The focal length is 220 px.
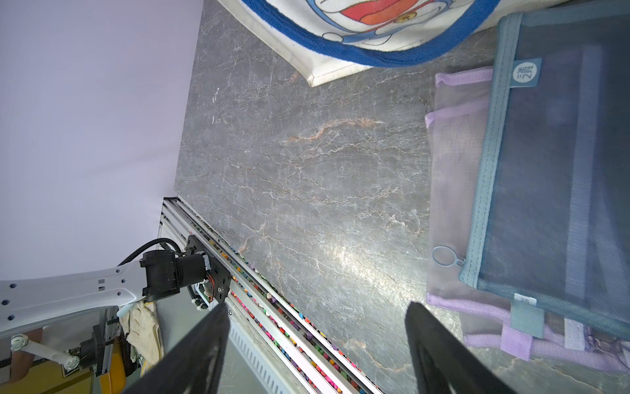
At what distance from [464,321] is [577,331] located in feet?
0.257

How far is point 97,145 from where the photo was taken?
54.9cm

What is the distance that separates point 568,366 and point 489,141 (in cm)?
18.6

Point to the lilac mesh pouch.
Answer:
[456, 170]

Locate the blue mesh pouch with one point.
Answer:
(562, 170)

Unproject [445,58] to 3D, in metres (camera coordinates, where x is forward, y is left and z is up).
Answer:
(0.240, -0.140, 0.135)

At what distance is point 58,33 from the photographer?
1.475 ft

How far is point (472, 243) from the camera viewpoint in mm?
218

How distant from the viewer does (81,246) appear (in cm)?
60.3

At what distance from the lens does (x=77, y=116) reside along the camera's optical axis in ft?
1.669

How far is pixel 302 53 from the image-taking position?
0.288m

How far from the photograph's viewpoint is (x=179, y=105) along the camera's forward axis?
628 mm

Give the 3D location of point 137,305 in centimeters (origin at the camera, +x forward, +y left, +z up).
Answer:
(78.9, 63.6, -37.8)

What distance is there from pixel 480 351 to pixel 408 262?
9.7 cm

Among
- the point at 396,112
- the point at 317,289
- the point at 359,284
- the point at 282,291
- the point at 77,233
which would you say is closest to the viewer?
the point at 396,112

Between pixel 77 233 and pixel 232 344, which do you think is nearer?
pixel 232 344

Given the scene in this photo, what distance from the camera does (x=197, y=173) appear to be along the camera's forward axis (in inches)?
22.62

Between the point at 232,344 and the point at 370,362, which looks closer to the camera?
the point at 370,362

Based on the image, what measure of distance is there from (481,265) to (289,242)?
0.260 metres
